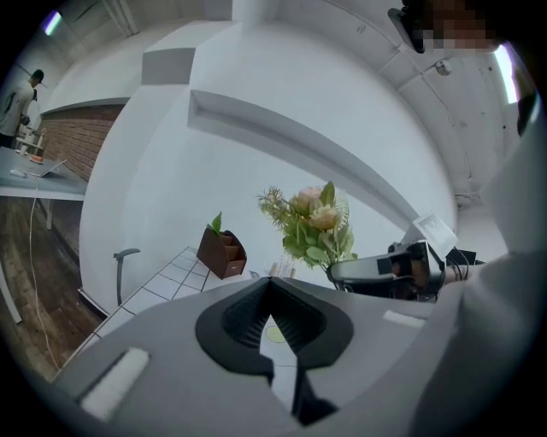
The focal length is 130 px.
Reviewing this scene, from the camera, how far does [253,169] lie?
2.211 feet

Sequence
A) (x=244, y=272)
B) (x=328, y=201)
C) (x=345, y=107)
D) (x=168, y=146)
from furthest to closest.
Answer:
(x=345, y=107)
(x=168, y=146)
(x=244, y=272)
(x=328, y=201)

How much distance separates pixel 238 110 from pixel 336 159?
0.645m

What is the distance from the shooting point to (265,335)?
0.200 m

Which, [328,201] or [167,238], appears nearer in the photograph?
[328,201]

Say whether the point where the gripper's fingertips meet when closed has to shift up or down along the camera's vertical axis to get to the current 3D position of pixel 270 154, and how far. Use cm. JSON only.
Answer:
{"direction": "up", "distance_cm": 40.1}

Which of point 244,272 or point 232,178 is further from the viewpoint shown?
point 232,178

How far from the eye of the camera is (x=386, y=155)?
691 mm

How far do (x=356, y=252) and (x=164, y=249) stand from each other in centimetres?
124.7

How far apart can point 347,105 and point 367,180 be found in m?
0.539

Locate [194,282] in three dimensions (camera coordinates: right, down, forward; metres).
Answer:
(-0.203, 0.174, 0.286)

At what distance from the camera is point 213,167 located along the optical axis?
2.074 feet

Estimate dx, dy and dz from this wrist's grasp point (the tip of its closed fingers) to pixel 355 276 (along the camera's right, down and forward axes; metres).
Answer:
(0.092, 0.019, 0.020)

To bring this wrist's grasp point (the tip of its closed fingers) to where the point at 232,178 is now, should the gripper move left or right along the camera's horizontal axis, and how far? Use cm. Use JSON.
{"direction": "left", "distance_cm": 22.0}

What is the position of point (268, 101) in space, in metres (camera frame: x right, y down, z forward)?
(-0.016, -0.577, 0.518)

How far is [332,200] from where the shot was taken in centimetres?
17.4

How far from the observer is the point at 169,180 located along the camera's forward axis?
586mm

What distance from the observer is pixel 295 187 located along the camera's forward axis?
0.722m

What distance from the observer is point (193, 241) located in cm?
61.9

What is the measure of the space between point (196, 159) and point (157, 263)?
2.079 feet

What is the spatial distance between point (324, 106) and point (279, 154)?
0.403m

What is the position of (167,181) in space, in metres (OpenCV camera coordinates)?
(-0.577, -0.191, 0.582)

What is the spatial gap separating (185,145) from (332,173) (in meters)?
0.914

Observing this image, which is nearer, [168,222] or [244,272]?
[244,272]

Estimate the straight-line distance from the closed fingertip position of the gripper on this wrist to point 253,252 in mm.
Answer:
600

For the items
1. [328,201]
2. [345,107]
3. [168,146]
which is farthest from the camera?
[345,107]

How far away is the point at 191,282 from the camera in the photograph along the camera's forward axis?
0.921ft
